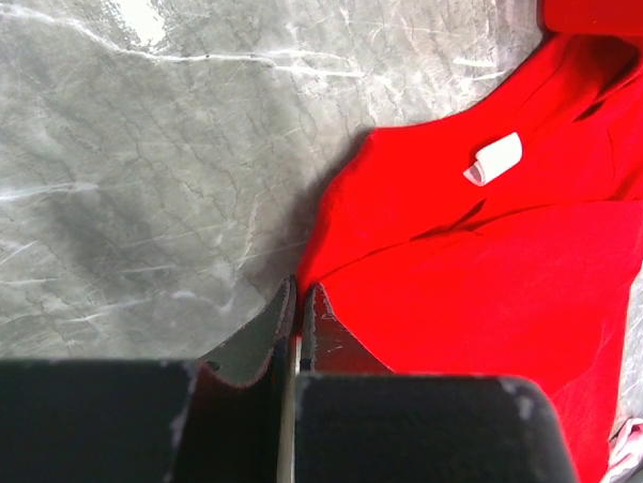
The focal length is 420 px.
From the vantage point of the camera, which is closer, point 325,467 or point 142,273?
point 325,467

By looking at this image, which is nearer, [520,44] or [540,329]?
[520,44]

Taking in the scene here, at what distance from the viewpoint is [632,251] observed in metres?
0.326

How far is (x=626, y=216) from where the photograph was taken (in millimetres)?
296

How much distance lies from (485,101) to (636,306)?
37.0 centimetres

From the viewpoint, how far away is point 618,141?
0.256m

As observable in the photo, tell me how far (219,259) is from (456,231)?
119mm

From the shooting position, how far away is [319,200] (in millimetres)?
166

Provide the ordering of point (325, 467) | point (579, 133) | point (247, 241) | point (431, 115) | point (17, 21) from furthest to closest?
point (579, 133) → point (431, 115) → point (247, 241) → point (17, 21) → point (325, 467)

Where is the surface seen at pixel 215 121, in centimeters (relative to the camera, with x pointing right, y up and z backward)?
(-3.4, 3.8, -13.4)

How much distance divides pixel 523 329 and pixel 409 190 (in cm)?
16.3

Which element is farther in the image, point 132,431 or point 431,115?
point 431,115

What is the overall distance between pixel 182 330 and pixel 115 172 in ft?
0.208

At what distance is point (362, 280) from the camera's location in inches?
7.20

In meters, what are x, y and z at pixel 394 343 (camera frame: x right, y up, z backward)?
(0.037, -0.052, -0.213)

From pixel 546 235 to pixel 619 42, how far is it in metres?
0.107

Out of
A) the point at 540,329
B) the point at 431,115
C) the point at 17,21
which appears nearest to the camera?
the point at 17,21

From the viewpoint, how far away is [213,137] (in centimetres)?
13.5

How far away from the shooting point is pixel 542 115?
21.0 centimetres

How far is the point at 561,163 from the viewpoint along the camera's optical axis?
0.768ft

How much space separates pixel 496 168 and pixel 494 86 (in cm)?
3.9

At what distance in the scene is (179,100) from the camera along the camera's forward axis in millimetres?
126

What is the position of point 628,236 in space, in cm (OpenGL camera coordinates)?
(23.0, 0.4, -31.0)
